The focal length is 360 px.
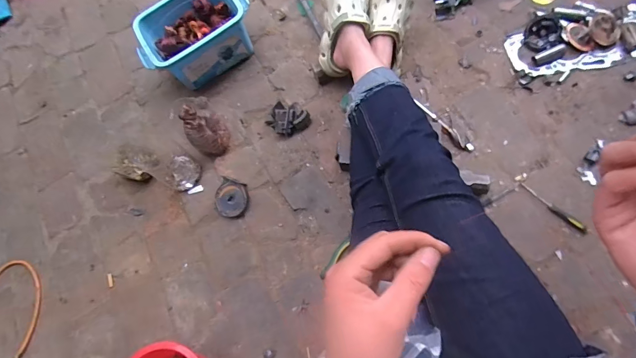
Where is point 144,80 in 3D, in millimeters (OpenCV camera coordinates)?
(-491, -280, 1022)

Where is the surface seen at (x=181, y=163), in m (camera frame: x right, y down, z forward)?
(-0.324, -0.037, 0.856)

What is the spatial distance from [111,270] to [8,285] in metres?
0.27

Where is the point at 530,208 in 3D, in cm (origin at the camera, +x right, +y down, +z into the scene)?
(45.8, 6.4, 76.9)

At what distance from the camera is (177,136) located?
89.6 cm

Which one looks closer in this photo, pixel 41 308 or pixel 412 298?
pixel 412 298

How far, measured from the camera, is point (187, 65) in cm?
90.4

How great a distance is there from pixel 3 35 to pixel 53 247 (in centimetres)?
73.0

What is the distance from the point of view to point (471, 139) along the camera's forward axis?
81.7 cm

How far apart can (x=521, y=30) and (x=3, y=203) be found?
1.41m

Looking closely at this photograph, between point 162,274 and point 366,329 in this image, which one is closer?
point 366,329

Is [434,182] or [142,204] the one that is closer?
[434,182]

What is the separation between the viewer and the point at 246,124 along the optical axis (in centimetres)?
94.7

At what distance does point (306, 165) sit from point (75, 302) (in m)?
0.65

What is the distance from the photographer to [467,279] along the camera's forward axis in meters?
0.46

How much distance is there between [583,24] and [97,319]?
4.336 feet

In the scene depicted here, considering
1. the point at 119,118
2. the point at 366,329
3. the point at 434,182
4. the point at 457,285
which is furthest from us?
the point at 119,118

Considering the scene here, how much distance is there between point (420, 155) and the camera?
53.5 cm

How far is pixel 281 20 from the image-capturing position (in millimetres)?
1015

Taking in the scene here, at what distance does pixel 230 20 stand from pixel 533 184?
0.80 metres

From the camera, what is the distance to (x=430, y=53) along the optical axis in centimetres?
89.9

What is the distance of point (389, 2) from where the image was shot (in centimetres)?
78.6

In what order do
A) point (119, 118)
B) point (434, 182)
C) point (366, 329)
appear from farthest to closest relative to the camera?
point (119, 118) > point (434, 182) > point (366, 329)
